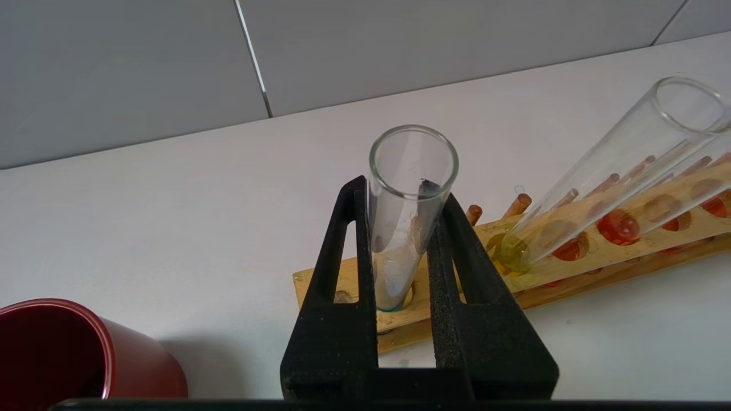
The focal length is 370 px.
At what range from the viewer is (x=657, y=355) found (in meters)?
0.24

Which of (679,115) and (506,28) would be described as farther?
(506,28)

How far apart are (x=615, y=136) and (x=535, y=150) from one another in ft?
0.79

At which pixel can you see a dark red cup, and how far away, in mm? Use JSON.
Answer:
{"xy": [73, 347], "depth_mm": 198}

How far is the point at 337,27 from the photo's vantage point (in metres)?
0.28

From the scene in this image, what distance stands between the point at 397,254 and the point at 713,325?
0.27 metres

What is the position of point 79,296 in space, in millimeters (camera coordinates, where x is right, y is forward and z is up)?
(-200, 258, -67)

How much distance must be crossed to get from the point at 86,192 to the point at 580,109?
0.45 m

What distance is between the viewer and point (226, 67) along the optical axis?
28.3cm

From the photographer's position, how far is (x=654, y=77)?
373mm

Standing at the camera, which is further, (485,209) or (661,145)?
(485,209)

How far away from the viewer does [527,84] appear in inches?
14.48

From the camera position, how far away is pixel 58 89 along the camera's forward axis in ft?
0.86

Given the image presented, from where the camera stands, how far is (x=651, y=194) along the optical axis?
176 mm

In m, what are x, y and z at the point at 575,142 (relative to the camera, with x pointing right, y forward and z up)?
(0.193, 0.330, 0.054)

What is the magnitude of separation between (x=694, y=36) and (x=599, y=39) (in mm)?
135

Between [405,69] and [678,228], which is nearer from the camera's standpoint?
[678,228]

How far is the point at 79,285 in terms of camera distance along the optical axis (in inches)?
10.33
